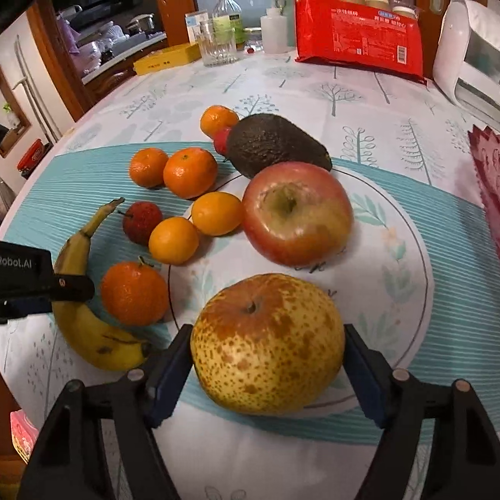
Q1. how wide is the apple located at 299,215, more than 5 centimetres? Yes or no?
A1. yes

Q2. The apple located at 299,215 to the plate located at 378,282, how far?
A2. Roughly 7.9 centimetres.

